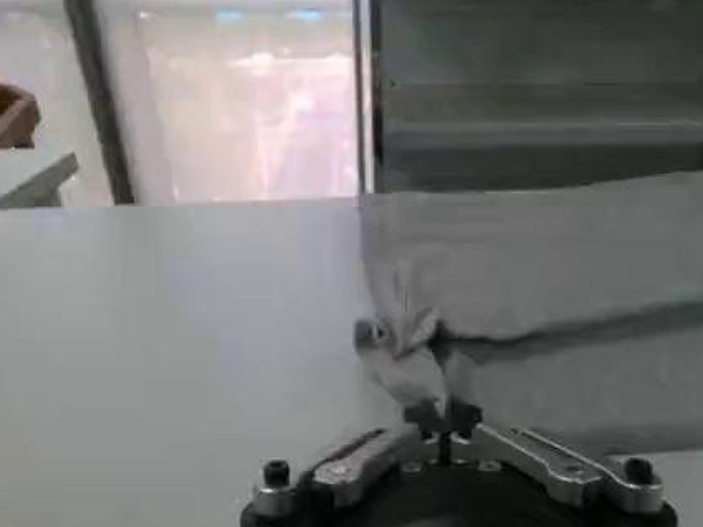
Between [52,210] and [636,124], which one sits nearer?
[52,210]

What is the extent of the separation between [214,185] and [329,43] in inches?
20.59

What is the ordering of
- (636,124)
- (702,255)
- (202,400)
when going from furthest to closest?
(636,124), (702,255), (202,400)

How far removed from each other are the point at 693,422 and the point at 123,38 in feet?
5.25

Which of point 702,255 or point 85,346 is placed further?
point 702,255

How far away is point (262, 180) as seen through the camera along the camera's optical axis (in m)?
1.63

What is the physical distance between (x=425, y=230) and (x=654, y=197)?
0.691ft

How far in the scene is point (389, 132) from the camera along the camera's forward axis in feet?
3.19

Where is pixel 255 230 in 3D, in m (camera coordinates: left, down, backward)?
(0.069, -0.024, -0.413)

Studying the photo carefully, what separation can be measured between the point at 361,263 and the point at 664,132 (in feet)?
2.91

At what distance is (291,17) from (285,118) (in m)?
0.26

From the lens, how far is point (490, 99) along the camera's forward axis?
46.01 inches

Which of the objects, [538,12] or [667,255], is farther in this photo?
[538,12]

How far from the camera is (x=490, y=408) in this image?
225 mm

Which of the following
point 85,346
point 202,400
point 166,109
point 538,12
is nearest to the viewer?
point 202,400

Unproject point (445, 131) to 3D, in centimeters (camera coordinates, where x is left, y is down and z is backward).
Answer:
(-17.0, -23.6, -97.0)

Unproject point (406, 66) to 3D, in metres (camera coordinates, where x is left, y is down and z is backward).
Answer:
(-0.131, -0.461, -1.286)

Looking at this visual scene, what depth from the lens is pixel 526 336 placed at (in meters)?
0.27

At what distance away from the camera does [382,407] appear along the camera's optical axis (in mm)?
230

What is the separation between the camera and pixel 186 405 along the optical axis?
24.0 cm

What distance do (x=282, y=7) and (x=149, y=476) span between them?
4.683 ft

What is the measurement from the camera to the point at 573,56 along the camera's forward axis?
128.0cm

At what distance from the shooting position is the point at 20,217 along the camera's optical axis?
455 mm
